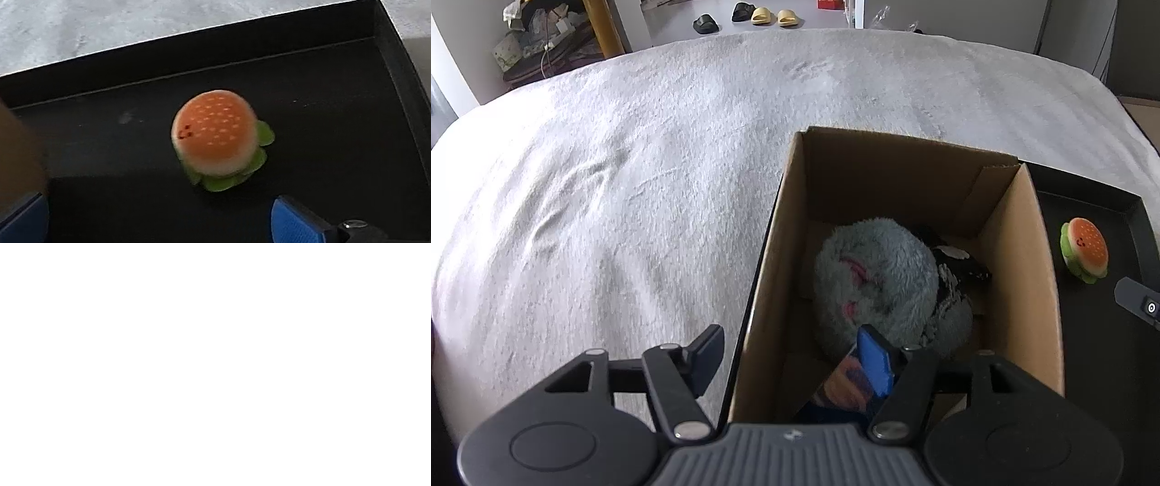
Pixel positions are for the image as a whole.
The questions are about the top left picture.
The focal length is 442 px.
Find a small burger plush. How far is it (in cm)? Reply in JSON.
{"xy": [221, 138], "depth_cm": 22.0}
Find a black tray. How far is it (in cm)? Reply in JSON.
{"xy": [401, 70], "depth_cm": 22.3}
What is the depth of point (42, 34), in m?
0.43
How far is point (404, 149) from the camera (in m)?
0.21
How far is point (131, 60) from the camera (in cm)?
29.5
